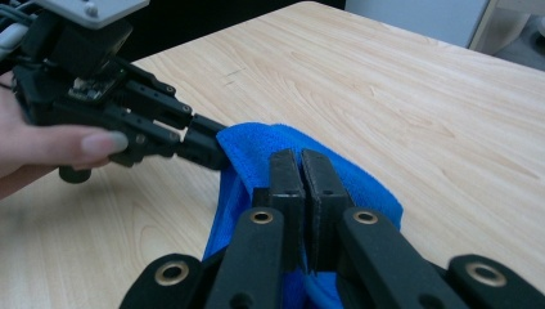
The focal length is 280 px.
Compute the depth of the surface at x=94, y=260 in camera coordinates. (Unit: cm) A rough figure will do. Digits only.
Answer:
22
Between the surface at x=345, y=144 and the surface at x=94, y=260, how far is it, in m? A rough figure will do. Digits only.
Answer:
0.24
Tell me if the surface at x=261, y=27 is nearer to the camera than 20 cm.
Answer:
No
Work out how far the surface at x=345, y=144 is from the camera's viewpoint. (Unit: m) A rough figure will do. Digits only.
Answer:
0.28
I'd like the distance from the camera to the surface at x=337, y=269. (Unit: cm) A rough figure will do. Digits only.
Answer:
8
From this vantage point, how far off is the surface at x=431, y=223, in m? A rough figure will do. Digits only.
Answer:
0.22
